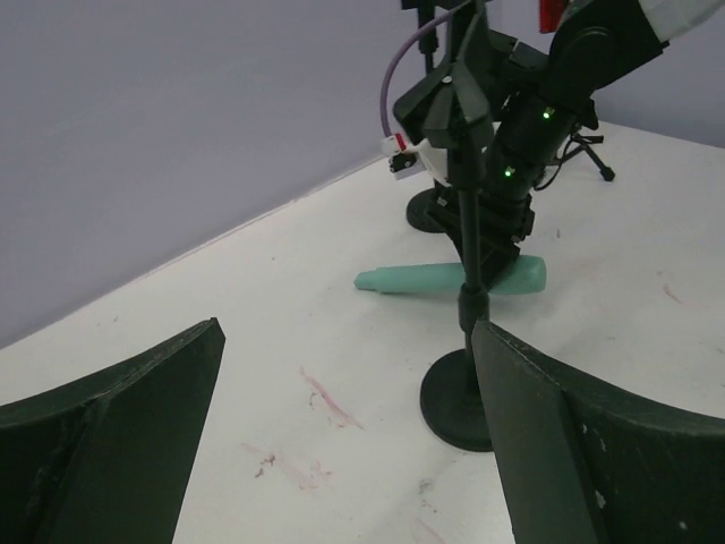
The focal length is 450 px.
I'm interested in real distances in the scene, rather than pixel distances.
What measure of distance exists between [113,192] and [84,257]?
0.110 metres

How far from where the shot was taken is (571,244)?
576 mm

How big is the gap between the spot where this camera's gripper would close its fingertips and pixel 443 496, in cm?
28.3

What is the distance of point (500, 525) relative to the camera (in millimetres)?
344

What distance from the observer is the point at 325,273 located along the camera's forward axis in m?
0.624

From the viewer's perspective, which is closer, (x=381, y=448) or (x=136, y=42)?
(x=381, y=448)

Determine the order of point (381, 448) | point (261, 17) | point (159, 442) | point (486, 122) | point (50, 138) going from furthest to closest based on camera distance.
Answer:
point (261, 17)
point (50, 138)
point (381, 448)
point (486, 122)
point (159, 442)

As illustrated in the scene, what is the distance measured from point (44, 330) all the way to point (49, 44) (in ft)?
1.274

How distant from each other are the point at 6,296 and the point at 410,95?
2.193ft

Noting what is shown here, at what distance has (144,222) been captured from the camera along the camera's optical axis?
68.5cm

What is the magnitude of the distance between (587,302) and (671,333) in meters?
0.085

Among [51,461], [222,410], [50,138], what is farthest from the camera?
[50,138]

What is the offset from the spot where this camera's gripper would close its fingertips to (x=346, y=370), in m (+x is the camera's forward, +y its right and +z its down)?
(0.339, -0.015, 0.083)

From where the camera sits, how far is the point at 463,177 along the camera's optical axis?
26.3cm

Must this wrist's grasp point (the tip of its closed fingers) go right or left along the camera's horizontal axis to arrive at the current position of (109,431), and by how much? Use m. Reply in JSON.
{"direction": "left", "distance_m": 0.043}

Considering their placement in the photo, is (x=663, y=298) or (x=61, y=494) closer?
(x=61, y=494)

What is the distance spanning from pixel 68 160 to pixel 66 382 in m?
0.294

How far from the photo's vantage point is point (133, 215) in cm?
67.0

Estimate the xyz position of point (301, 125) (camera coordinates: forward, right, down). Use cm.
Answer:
(76.5, -11.0, -26.3)

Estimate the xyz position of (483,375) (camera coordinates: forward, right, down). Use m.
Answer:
(0.138, 0.037, 0.031)

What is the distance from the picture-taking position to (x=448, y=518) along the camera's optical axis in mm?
355

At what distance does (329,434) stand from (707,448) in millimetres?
413

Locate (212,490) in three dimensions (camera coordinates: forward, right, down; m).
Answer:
(0.411, -0.143, 0.199)

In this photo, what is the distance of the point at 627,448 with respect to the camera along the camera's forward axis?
63mm

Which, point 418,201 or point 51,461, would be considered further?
point 418,201

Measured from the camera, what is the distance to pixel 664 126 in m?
0.764

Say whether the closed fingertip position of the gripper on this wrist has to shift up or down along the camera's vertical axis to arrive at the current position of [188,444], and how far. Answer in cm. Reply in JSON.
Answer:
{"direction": "down", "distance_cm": 2.7}
